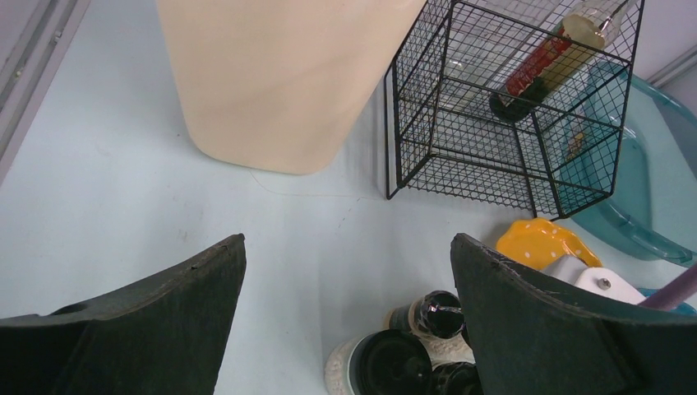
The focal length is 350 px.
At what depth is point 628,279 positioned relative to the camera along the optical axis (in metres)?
0.534

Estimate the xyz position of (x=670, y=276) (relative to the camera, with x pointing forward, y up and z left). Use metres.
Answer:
(0.563, -0.127, -0.513)

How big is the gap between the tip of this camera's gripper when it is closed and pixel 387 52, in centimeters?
18.3

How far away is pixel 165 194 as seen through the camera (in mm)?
383

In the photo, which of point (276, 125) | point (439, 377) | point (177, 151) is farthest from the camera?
point (177, 151)

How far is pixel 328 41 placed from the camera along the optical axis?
247 mm

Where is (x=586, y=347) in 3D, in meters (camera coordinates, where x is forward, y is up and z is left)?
(0.064, -0.027, -0.043)

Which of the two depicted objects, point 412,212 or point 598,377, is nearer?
point 598,377

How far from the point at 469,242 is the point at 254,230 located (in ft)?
1.009

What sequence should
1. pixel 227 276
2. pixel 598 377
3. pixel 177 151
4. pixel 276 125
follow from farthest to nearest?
pixel 177 151 > pixel 276 125 > pixel 227 276 > pixel 598 377

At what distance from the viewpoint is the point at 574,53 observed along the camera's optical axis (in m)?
0.434

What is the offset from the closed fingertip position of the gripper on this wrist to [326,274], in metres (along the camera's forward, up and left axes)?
(0.249, -0.067, 0.026)

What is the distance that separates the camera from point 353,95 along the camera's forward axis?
311 millimetres

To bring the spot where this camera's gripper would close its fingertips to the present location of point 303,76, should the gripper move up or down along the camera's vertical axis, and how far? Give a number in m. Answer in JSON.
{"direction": "up", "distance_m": 0.115}

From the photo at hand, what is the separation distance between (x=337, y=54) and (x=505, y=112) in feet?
1.224

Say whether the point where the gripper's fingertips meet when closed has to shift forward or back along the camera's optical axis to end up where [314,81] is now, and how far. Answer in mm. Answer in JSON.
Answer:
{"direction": "forward", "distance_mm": 136}

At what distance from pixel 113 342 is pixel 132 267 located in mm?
326

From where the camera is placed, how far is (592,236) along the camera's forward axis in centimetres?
55.0

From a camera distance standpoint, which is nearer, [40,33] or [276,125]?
[276,125]

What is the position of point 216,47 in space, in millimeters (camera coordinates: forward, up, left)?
(262, 112, 100)

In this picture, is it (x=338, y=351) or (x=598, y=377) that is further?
(x=338, y=351)

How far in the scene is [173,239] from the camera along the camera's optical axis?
0.366m

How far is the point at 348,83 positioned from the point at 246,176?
0.626 ft

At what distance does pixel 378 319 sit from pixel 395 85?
33.5cm

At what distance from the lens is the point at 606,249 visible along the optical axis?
0.546 metres

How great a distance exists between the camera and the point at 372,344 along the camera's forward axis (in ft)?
0.894

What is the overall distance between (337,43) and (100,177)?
11.64 inches
